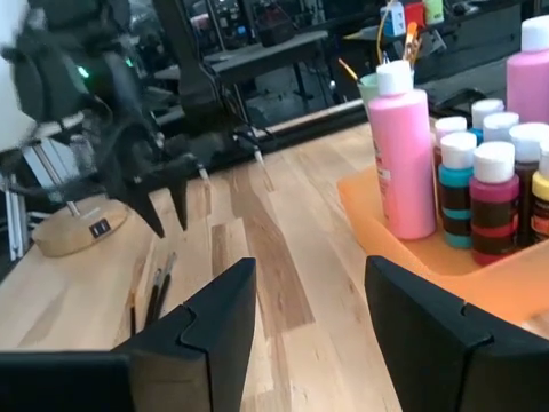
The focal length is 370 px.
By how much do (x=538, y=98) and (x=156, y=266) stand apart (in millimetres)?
432

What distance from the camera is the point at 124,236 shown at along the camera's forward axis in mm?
564

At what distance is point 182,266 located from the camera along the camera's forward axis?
438 millimetres

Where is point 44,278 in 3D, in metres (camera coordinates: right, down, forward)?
(-0.317, 0.100, 0.511)

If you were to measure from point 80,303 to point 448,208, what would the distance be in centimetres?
40.7

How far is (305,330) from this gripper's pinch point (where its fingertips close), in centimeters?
20.7

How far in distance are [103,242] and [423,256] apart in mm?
457

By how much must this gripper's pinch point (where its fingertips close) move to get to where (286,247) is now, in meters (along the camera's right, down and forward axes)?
(0.001, 0.028, 0.302)

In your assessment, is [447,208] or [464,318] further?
[447,208]

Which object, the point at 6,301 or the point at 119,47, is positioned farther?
the point at 6,301

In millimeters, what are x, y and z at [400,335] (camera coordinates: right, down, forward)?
(28, 29, 81)

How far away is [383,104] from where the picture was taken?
1.009 ft

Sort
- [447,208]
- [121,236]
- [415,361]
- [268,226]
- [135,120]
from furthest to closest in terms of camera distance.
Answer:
[121,236] → [268,226] → [135,120] → [447,208] → [415,361]

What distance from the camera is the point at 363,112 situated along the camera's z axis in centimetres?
73.7

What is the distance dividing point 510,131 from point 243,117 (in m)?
0.49

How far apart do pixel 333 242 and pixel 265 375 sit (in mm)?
168

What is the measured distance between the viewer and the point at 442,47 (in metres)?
3.26

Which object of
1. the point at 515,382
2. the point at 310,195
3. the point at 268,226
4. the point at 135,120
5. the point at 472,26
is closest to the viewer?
the point at 515,382

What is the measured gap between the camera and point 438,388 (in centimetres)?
6.6

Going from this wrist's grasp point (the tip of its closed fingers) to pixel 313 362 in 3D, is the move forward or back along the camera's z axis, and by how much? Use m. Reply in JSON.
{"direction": "forward", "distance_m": 0.161}

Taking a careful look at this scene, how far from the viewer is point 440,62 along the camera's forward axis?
3.59 meters

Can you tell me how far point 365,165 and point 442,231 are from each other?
0.693 feet

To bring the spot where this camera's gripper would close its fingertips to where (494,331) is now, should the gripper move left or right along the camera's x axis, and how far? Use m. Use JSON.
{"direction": "right", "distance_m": 0.025}

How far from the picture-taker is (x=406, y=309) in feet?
0.25

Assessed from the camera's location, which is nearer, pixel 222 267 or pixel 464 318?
pixel 464 318

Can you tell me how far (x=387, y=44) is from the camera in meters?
2.23

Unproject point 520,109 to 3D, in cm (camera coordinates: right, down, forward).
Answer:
(22.2, -8.7, 32.5)
